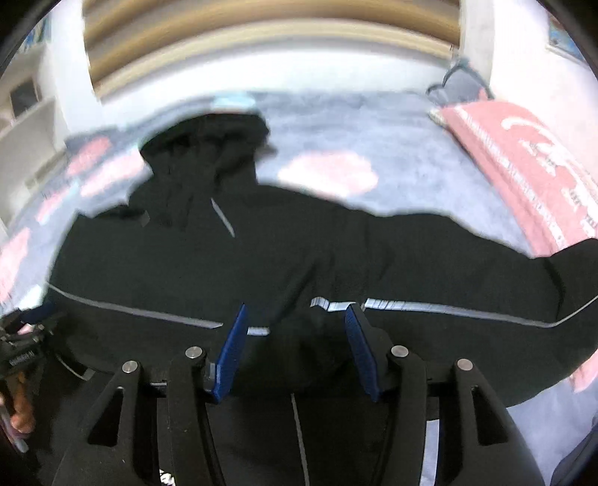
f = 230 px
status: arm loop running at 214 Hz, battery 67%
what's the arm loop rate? 214 Hz
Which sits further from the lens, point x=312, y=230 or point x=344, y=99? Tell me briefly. Point x=344, y=99, it's more distant.
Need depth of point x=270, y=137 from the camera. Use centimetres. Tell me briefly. The camera is 47.9 centimetres from point x=270, y=137.
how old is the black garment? can't tell from a photo
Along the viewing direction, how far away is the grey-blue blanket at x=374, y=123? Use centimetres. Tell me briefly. Close to 50.1 centimetres.
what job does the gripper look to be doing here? It looks like handling or folding a black garment laid out on a bed.
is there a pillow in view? yes, a pink one
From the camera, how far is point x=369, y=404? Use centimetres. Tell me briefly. The depth is 13.9 centimetres.
